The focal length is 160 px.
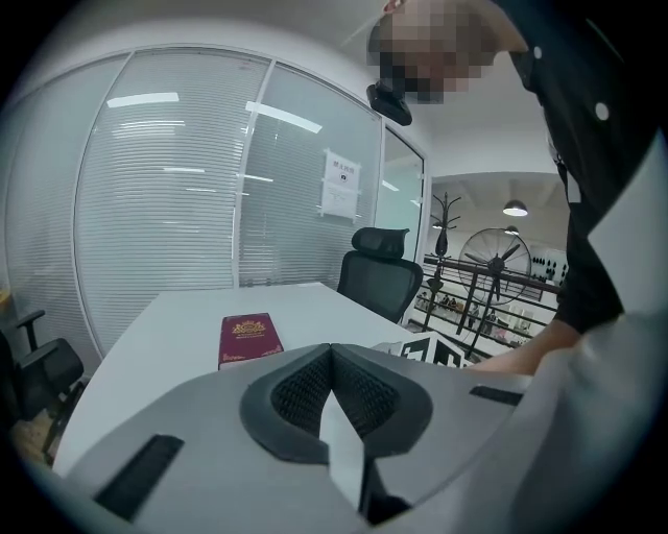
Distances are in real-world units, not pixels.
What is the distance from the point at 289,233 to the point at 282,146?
549 mm

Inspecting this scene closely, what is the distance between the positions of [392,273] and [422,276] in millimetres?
150

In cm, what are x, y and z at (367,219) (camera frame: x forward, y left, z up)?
(128.8, -31.7, 41.6)

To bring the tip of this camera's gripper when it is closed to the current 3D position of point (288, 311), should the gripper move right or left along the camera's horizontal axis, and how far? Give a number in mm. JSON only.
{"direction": "left", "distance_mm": 187}

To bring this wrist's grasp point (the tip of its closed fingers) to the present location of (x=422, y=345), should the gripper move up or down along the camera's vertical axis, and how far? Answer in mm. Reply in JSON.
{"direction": "down", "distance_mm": 43}

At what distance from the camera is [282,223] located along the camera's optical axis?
923 millimetres

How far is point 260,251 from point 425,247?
1.959m

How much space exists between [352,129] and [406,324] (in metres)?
2.520

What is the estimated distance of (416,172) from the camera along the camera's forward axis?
1.654m

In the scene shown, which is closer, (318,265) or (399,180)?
(318,265)

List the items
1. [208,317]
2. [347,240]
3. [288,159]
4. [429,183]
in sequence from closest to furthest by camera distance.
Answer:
[208,317] → [288,159] → [347,240] → [429,183]

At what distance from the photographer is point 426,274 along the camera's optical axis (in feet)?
6.609

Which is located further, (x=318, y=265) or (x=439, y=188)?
(x=439, y=188)

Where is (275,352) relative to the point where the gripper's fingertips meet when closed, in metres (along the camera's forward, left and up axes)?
(0.234, 0.142, -0.150)

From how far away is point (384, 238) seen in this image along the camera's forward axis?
74.3 cm

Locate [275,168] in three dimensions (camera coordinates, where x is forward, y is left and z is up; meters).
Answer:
(0.817, 0.330, 0.595)

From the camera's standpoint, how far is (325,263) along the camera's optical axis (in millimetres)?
1148

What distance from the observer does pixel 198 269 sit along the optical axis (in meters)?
0.716

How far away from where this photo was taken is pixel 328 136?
92.9cm

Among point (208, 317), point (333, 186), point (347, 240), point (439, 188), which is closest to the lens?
point (208, 317)

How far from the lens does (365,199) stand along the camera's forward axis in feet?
4.032

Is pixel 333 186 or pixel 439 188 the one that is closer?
pixel 333 186

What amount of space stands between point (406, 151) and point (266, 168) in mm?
1628

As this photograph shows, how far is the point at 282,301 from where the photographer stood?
0.728 m

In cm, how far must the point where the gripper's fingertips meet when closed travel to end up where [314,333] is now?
44.1

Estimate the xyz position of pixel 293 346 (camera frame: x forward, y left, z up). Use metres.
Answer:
(0.433, 0.109, -0.233)

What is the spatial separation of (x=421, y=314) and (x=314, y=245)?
228.2 cm
